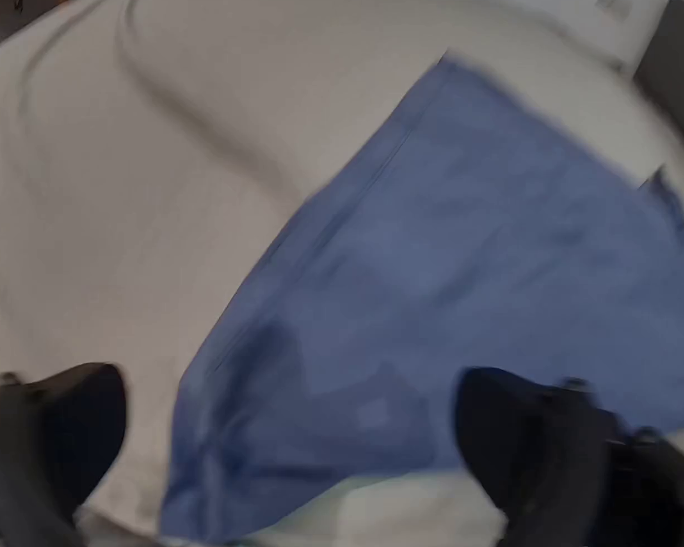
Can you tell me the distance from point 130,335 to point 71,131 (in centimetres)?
23.3

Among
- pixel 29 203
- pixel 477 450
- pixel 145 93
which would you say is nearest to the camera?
pixel 477 450

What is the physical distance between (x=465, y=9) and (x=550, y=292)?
0.83 m

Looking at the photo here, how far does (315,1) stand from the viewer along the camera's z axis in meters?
0.45

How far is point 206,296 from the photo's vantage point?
0.19 metres

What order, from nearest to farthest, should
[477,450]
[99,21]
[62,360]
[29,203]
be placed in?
[477,450] < [62,360] < [29,203] < [99,21]

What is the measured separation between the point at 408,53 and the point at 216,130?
0.32 meters

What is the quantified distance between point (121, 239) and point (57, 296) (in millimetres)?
65

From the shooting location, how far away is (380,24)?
1.395 feet

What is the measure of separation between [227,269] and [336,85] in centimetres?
24.3

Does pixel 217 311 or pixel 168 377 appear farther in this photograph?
pixel 217 311

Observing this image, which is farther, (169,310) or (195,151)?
(195,151)

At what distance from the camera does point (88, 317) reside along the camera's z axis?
0.528ft

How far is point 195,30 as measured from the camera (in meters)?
0.33

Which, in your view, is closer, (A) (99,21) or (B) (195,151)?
(B) (195,151)

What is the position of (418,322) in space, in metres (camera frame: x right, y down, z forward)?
(0.052, 0.034, 0.211)

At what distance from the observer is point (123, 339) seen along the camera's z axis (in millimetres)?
163

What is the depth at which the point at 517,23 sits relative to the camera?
0.70 metres

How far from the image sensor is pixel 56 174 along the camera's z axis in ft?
0.63

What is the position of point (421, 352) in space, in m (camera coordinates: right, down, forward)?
(0.053, 0.053, 0.204)

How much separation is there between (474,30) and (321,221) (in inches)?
25.83

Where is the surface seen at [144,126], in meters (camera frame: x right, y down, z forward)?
(-0.184, -0.133, 0.233)

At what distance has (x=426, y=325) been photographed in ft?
0.69
